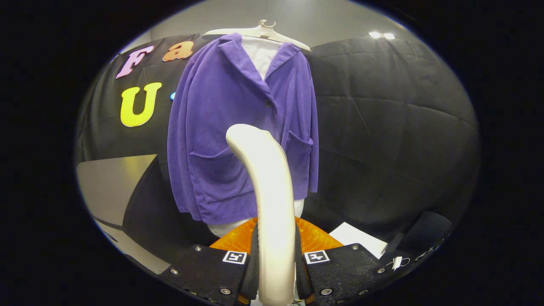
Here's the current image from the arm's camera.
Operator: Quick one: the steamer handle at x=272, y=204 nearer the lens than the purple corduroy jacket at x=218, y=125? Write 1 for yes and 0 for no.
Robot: 1
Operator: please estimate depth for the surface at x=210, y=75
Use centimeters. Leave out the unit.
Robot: 23.0
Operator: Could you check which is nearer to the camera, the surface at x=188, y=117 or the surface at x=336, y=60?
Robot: surface at x=188, y=117
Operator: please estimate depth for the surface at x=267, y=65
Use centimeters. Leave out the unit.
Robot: 28.7
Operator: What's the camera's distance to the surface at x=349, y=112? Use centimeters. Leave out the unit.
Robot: 61.6
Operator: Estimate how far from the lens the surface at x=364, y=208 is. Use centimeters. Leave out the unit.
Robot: 61.0
